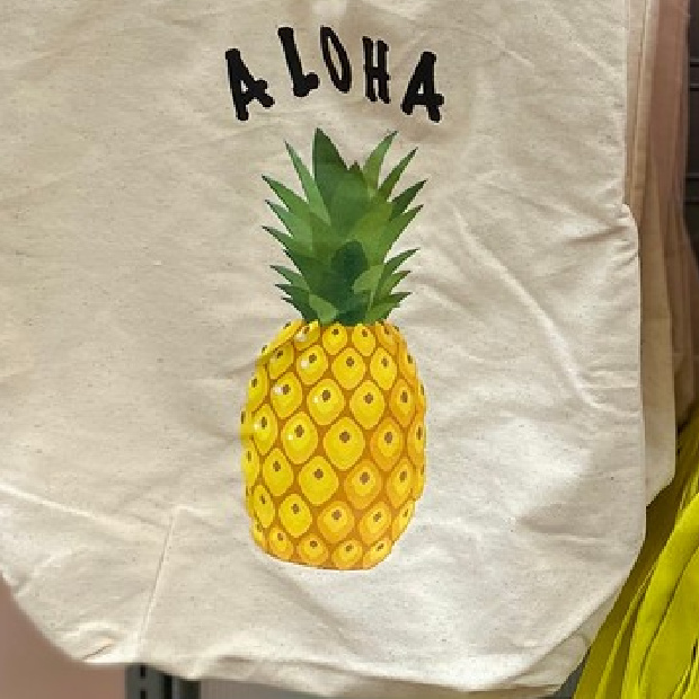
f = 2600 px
**Can you measure point (x=346, y=479) to the pineapple print near (x=335, y=373)?**
Approx. 0.06 meters

**What distance is there between point (x=494, y=456) and point (x=107, y=323)?**
Approx. 0.22 meters

**How far away does the pineapple print near (x=335, y=373) sit from the point where this was shot?**
Approx. 1.41 meters

**How much distance separates the camera from point (x=494, y=456)?**
Approx. 1.40 meters

**What's the camera depth reading for point (x=543, y=111)?**
Approx. 1.37 meters

**Could you estimate how far point (x=107, y=323) is from the camera?**
Approx. 1.42 meters

